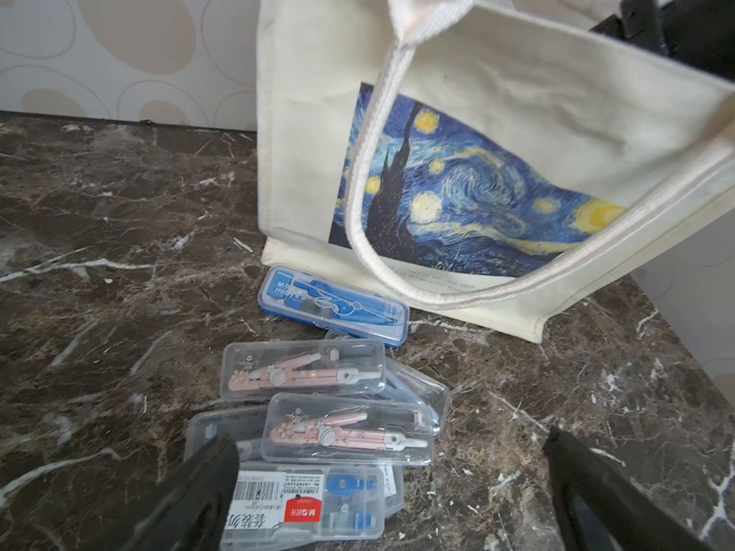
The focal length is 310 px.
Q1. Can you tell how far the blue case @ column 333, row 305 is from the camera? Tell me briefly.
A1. That's 0.331 meters.

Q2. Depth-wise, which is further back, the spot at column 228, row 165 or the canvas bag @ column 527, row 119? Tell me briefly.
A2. My answer is the spot at column 228, row 165.

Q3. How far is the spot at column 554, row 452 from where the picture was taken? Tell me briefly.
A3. I'd estimate 0.086 meters.

